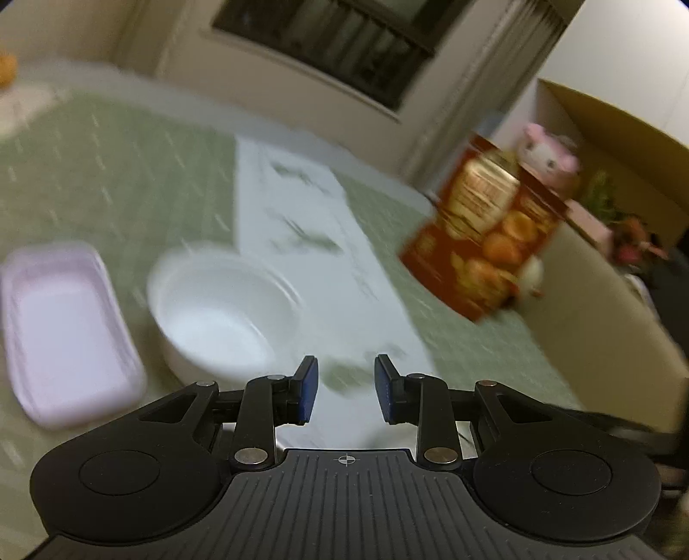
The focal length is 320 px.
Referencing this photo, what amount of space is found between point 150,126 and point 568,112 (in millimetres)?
1808

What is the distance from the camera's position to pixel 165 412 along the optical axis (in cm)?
7.4

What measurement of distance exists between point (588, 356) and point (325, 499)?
95.3cm

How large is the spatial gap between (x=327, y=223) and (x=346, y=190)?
0.835 ft

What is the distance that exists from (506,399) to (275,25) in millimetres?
2251

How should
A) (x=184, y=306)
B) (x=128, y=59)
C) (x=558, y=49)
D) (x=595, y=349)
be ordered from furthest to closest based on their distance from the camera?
1. (x=128, y=59)
2. (x=558, y=49)
3. (x=595, y=349)
4. (x=184, y=306)

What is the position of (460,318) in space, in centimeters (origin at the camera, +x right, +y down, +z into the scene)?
(25.8, 7.4, 69.2)

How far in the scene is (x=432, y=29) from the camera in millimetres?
1631

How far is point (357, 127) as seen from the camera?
6.620ft

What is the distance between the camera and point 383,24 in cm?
161.4

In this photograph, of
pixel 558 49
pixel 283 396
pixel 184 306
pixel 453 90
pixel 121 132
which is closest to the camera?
pixel 283 396

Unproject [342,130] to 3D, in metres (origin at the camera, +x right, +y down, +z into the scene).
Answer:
(-0.024, -1.051, 2.014)

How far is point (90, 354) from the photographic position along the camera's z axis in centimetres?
22.5

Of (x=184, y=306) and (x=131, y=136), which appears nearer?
(x=184, y=306)

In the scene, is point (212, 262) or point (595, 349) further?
point (595, 349)

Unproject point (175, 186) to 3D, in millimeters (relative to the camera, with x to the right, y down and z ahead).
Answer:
(-299, -174, 493)

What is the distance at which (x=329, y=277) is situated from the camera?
0.536 meters

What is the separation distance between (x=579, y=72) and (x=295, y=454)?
1.683 meters

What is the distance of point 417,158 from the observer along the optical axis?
6.858 ft

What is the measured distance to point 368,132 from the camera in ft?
6.726

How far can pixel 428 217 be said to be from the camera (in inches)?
47.07

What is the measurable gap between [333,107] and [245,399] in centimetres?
218.0

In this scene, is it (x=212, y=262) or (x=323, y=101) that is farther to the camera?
(x=323, y=101)
